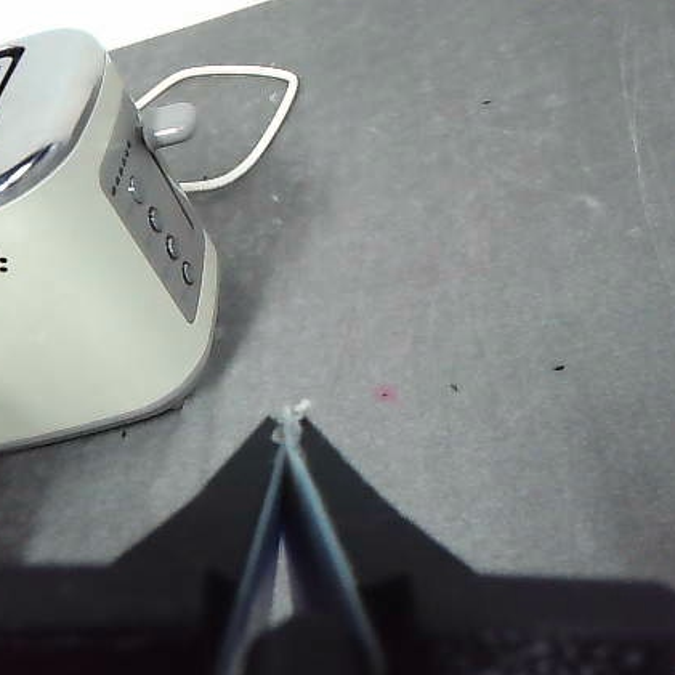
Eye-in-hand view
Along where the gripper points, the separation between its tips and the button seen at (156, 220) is 253 mm.
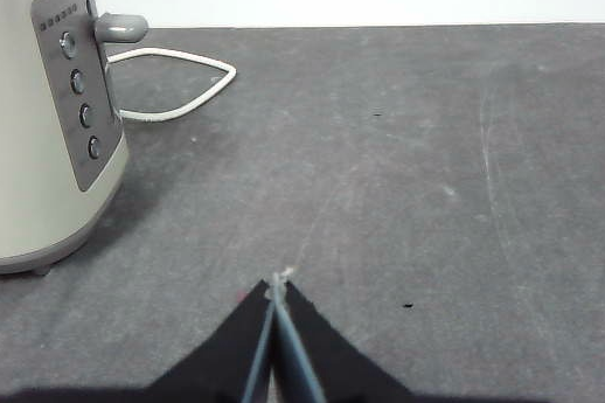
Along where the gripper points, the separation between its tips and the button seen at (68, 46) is 179 mm.
